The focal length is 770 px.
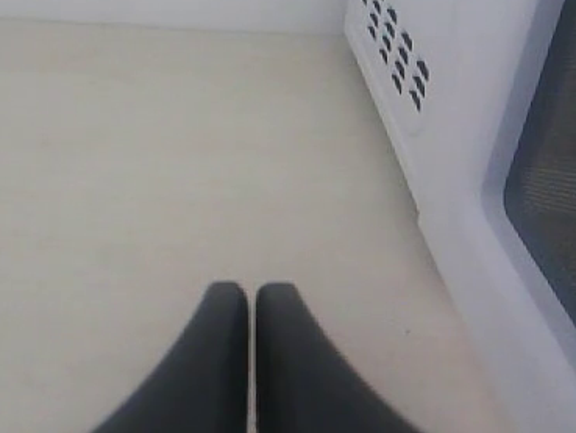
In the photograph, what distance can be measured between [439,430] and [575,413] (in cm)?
6.3

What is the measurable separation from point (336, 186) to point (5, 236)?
20.3cm

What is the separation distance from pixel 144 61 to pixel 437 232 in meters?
0.307

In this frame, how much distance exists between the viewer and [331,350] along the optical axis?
9.2 centimetres

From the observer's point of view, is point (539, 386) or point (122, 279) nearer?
point (539, 386)

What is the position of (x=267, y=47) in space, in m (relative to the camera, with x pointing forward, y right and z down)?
(0.663, -0.018, -0.147)

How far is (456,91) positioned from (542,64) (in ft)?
0.248

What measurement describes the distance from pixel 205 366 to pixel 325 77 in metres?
0.554

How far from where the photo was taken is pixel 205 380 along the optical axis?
0.085 m

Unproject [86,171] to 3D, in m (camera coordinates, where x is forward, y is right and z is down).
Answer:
(0.482, -0.128, -0.029)

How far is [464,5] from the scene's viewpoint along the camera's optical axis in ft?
1.269

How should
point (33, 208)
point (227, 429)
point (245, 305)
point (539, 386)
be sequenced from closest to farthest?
point (227, 429)
point (245, 305)
point (539, 386)
point (33, 208)

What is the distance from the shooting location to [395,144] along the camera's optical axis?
1.628ft

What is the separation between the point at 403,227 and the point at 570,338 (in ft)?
0.548

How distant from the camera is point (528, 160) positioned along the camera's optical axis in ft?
1.112

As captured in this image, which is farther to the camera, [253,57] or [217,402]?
[253,57]

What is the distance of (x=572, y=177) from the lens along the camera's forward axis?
0.305 meters

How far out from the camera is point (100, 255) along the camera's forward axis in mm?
417

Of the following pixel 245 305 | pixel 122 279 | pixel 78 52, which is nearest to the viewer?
pixel 245 305

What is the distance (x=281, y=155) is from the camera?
0.520m

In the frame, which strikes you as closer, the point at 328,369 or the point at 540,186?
the point at 328,369

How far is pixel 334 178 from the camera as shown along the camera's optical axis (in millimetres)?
503

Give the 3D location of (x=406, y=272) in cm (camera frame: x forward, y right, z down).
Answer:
(43.2, 6.6, 3.1)
